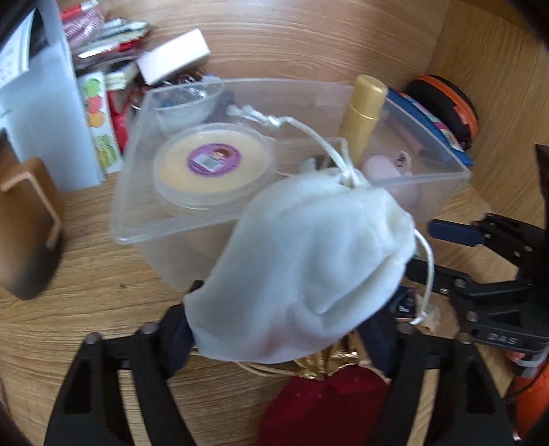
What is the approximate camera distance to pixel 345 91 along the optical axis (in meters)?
0.212

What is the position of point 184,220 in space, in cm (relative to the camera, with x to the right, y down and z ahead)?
(-3.2, -0.1, 7.4)

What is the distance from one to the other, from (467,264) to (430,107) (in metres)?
0.274

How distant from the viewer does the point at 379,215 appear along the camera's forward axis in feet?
0.231

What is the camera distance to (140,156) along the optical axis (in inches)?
3.91

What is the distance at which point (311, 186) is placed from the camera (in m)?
0.073

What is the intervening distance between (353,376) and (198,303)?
82 millimetres

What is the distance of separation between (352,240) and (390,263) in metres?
0.018

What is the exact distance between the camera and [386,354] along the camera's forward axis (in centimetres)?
6.1

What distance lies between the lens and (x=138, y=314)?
112 millimetres

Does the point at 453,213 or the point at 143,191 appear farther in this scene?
the point at 453,213

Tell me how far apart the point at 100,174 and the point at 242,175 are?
17.4cm

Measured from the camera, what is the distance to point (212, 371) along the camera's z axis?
0.331ft

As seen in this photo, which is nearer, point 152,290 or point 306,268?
point 306,268

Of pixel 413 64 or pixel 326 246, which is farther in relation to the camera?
pixel 413 64

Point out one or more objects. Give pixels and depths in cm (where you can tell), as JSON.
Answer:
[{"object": "white drawstring pouch", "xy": [308, 267], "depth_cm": 6.9}, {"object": "round cream tub", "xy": [211, 166], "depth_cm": 10.5}, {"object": "red velvet pouch", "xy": [326, 414]}, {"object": "clear plastic bin", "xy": [135, 195]}]

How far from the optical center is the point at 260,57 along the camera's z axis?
243mm

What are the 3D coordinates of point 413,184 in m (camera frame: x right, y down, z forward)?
(0.082, -0.023, 0.111)
